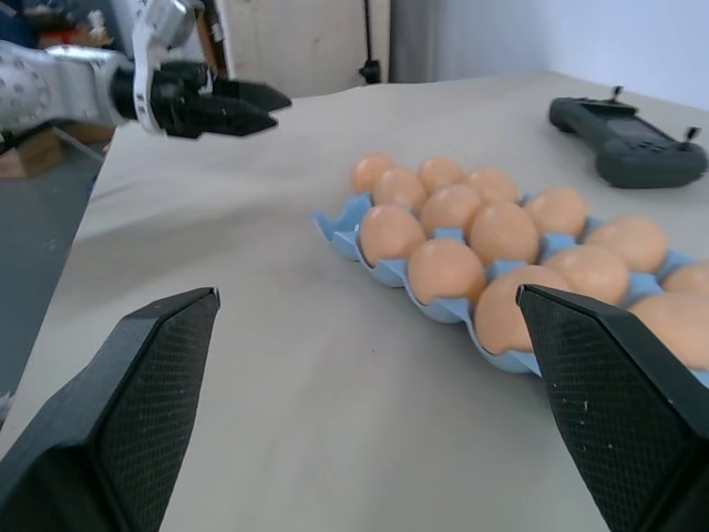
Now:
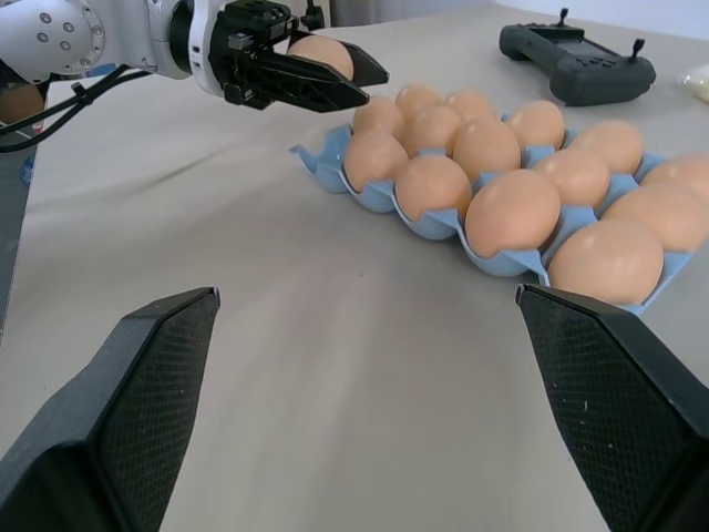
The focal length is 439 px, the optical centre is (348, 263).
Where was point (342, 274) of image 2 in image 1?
[344, 349]
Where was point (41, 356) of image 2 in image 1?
[48, 396]
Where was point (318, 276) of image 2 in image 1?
[320, 348]
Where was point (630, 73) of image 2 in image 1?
[681, 161]
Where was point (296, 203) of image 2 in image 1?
[315, 266]
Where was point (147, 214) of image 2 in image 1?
[175, 263]
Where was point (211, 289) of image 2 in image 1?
on the gripper
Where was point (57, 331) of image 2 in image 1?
[68, 373]
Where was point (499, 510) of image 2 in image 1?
out of view
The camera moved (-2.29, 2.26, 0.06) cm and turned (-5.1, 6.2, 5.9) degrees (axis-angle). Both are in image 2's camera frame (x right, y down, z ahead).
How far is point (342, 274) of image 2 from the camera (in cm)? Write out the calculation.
Same point in image 1: (344, 349)
Lens distortion: small
Without the rotation = (344, 349) rotated by (5.1, -6.2, -5.9) degrees = (304, 312)
Parallax in x = 304 - 342 = -38 px
Pixels from centre = 304 - 348 = -44 px
Depth = (focal length * move right - pixels from centre * move ahead) / parallax = (439 * (-2.29) - (-44) * 0.06) / (-38) = (-1005.31 - (-2.64)) / (-38) = -1002.67 / (-38) = 26.4 cm
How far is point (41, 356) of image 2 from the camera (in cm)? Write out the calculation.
Same point in image 1: (48, 396)
Lens distortion: small
Without the rotation = (48, 396) rotated by (5.1, -6.2, -5.9) degrees = (-3, 397)
Parallax in x = -3 - 41 = -44 px
Pixels from centre = -3 - 348 = -351 px
Depth = (focal length * move right - pixels from centre * move ahead) / parallax = (439 * (-2.29) - (-351) * 0.06) / (-44) = (-1005.31 - (-21.06)) / (-44) = -984.25 / (-44) = 22.4 cm
